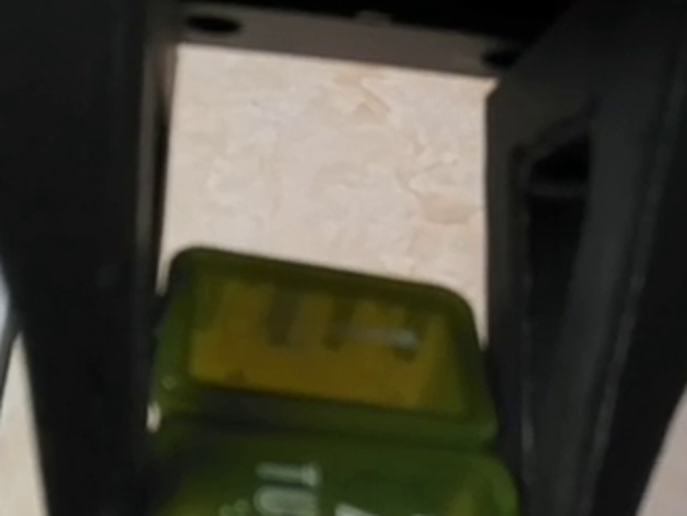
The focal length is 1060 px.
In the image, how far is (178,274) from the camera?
125mm

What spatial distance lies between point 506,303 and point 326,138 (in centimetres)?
26.8

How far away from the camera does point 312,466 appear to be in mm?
106

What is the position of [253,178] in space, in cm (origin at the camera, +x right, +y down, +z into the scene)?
(-3.2, -2.8, 37.7)

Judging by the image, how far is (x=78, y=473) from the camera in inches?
3.63

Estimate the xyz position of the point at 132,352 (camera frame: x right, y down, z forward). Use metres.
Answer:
(-0.018, 0.008, 0.090)

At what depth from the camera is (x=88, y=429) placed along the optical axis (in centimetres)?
9.1

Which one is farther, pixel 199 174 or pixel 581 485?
pixel 199 174

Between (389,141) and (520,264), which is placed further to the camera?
(389,141)

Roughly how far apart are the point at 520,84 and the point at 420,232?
0.730 feet

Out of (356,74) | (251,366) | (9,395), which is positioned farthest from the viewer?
(356,74)

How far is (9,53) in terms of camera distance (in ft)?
0.268

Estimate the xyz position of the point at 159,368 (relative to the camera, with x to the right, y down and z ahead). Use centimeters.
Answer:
(-2.0, 1.2, 11.2)

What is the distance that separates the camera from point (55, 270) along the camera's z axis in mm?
87

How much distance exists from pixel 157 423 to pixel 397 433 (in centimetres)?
2.6

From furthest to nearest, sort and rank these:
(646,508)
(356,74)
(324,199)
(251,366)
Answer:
(356,74), (324,199), (646,508), (251,366)

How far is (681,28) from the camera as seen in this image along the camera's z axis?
0.088 meters

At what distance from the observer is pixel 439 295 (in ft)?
0.447

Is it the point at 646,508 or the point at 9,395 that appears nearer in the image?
the point at 646,508

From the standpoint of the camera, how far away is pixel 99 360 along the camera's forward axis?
0.090 m

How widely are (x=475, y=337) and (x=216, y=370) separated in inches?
1.35

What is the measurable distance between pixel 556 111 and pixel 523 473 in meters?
0.040

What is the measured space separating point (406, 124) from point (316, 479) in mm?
299
